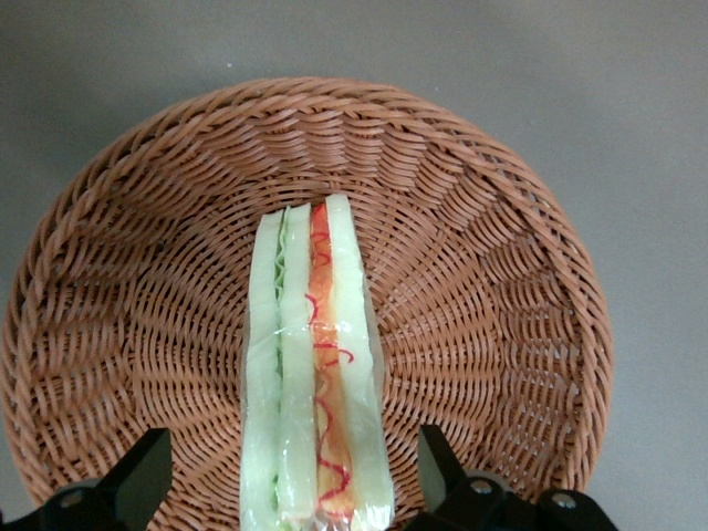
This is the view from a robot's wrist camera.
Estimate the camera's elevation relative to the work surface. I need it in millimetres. 251 millimetres
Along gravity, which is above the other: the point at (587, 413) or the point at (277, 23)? the point at (587, 413)
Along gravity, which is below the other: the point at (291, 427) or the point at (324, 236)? the point at (324, 236)
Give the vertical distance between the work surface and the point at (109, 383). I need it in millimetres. 19 millimetres
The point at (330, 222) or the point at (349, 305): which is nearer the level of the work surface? the point at (330, 222)
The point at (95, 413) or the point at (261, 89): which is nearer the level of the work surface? the point at (95, 413)
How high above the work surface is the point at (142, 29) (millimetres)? 0 millimetres
